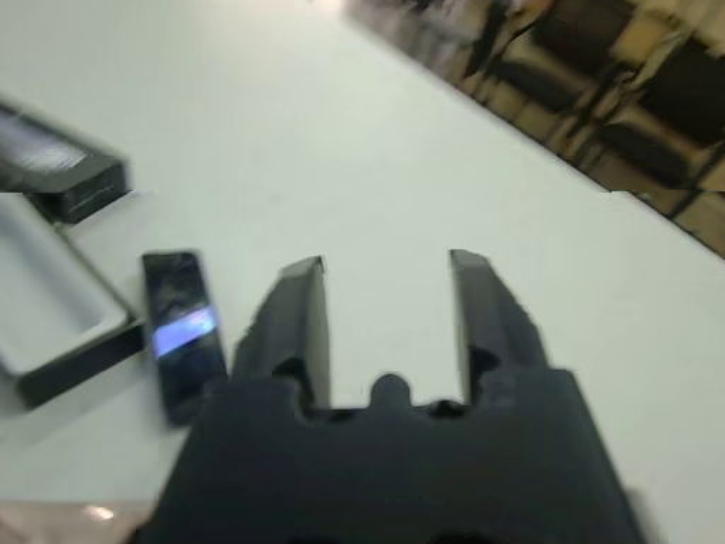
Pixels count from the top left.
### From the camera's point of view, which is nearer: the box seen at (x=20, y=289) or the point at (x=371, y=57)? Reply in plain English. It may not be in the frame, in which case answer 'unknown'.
Going with the box seen at (x=20, y=289).

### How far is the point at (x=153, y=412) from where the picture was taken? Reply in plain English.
I'd estimate 0.183 m.

